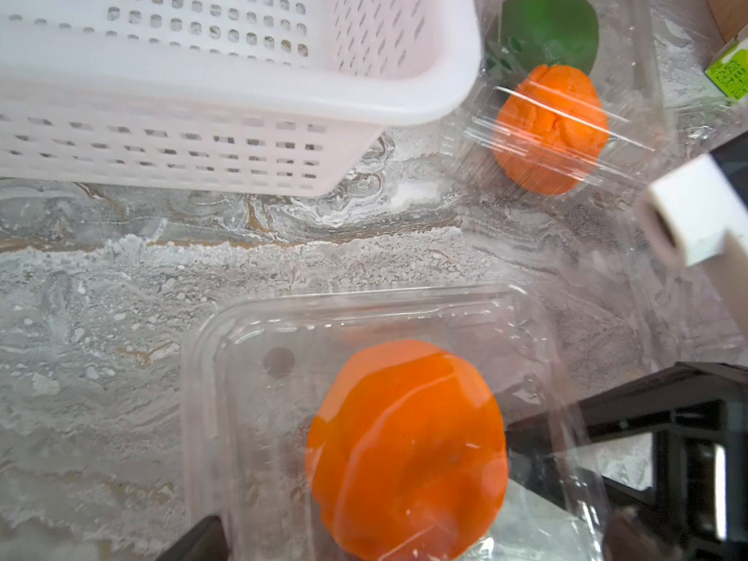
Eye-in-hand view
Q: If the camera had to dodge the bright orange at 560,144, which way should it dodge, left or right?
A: Left
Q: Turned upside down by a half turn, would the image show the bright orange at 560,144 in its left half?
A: Yes
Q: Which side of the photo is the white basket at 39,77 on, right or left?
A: Left
